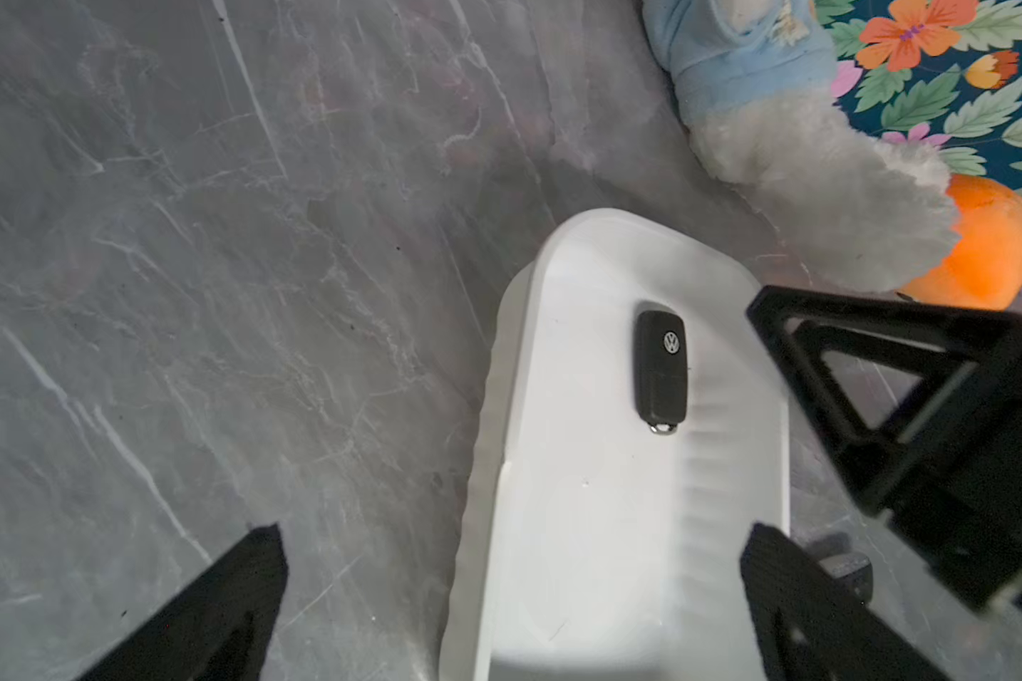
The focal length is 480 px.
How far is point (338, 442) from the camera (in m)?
0.22
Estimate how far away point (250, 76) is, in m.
0.23
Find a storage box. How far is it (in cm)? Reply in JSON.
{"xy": [586, 517], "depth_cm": 26.2}
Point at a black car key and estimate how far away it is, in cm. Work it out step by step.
Pixel: (661, 367)
Endpoints: (632, 372), (687, 372)
Size in pixels = 687 - 632 = 55 px
Actual size ≈ 3.4 cm
Distance = focal length × actual size / size in pixels = 480 × 3.4 / 55 = 29.7 cm
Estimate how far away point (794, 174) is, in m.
0.28
